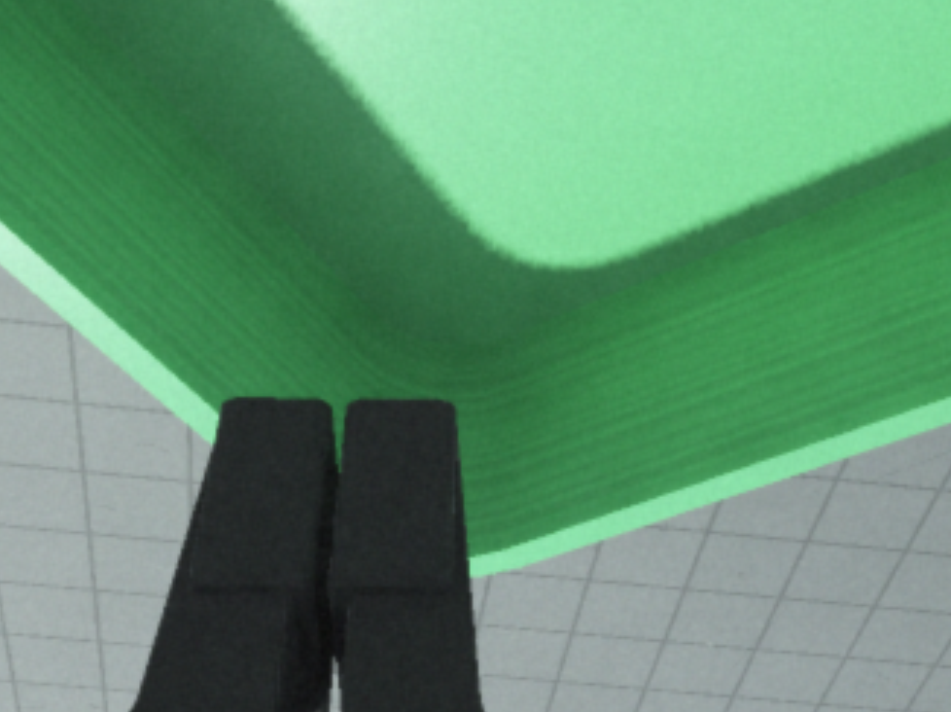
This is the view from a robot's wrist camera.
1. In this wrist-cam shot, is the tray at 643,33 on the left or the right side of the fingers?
right
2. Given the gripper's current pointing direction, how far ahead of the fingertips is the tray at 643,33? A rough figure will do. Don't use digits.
nine centimetres
